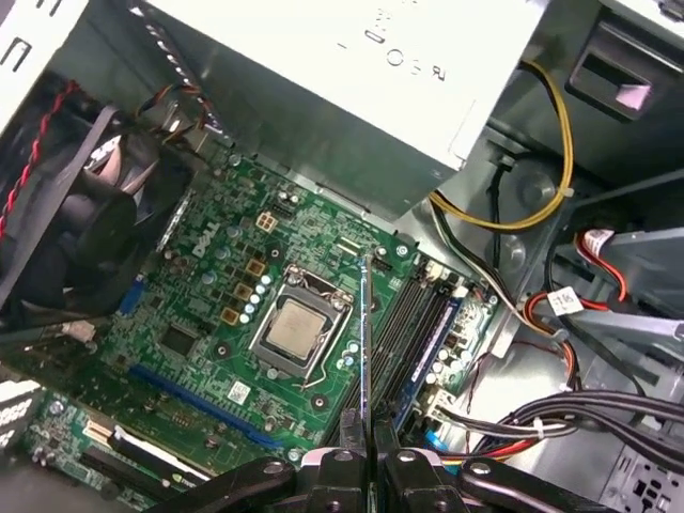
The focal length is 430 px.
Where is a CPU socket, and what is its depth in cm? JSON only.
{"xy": [302, 325], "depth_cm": 28.5}
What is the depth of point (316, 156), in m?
0.236
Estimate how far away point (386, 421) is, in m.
0.136
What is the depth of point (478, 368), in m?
0.298
